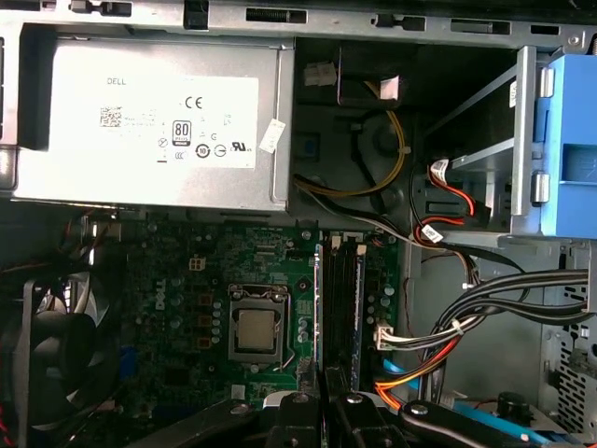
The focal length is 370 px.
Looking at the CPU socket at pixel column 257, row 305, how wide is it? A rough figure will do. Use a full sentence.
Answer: The span of the CPU socket at pixel column 257, row 305 from edge to edge is 5 cm.
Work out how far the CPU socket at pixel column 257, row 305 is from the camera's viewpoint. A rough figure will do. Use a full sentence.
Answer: Seen from the camera, the CPU socket at pixel column 257, row 305 lies at a depth of 31 cm.
